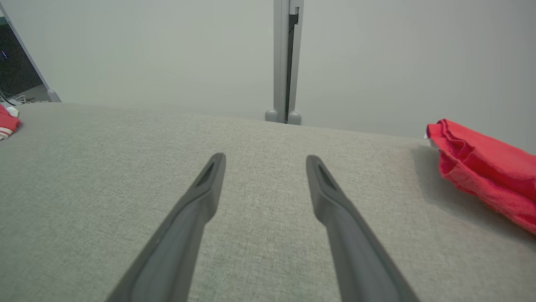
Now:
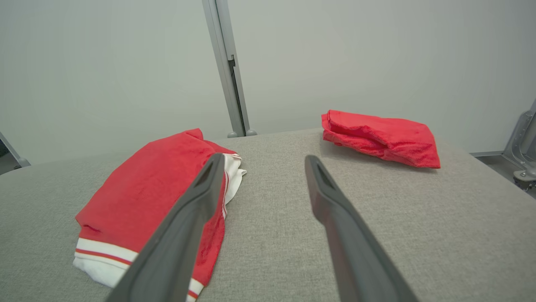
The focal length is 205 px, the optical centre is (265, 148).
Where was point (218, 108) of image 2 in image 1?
[263, 75]
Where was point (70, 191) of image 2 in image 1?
[54, 154]
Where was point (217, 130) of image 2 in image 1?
[255, 103]
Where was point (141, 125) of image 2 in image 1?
[171, 78]
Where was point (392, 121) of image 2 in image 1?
out of view
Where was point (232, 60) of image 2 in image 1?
[295, 15]
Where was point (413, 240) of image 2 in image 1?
out of view
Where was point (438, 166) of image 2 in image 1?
out of view
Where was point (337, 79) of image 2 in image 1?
[432, 69]
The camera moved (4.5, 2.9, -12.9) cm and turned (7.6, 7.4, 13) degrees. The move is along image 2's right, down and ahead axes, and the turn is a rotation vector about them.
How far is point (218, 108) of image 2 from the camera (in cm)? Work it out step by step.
Match in image 1: (263, 75)
Lens distortion: small
Without the rotation = (263, 75) rotated by (-7.6, -7.4, -13) degrees = (224, 109)
Parallax in x = 224 - 218 = 6 px, too small to triangulate
Depth ≈ 69.3 cm
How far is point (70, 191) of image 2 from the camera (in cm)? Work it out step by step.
Match in image 1: (54, 154)
Lens distortion: too large to triangulate
Depth ≈ 33.9 cm
